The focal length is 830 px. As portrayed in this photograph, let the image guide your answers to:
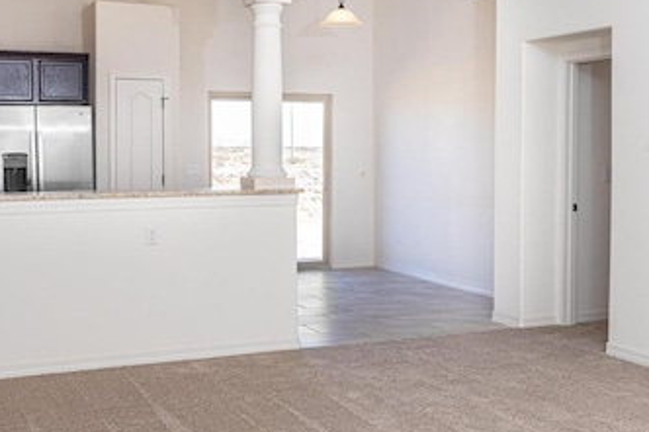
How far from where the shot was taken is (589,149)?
6158 millimetres

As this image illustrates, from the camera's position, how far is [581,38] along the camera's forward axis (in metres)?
5.66

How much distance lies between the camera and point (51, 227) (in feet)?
15.6

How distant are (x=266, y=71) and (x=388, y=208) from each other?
3.84m

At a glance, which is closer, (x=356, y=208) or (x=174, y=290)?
(x=174, y=290)

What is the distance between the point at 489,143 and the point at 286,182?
8.57ft

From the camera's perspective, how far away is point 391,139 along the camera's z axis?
28.8 ft

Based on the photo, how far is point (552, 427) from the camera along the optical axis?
3.95m

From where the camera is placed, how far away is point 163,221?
5.03 m

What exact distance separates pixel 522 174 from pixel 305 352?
2.03 m

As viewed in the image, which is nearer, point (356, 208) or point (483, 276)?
point (483, 276)

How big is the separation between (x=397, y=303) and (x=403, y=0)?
320 centimetres

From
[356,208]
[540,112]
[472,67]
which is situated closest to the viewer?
[540,112]

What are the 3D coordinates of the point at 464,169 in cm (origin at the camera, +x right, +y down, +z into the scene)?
(127, -44, 771)

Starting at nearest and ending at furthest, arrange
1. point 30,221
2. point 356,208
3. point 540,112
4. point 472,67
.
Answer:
point 30,221 → point 540,112 → point 472,67 → point 356,208

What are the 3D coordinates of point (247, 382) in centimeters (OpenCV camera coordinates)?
(-43, 91, 463)

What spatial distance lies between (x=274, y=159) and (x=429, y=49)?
321cm

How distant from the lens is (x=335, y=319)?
20.9 ft

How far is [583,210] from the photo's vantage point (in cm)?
617

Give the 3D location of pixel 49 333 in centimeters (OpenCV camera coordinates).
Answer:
(-159, 68, 478)

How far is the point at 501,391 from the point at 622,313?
3.93 feet

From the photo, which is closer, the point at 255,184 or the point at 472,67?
the point at 255,184

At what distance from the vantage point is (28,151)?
718cm
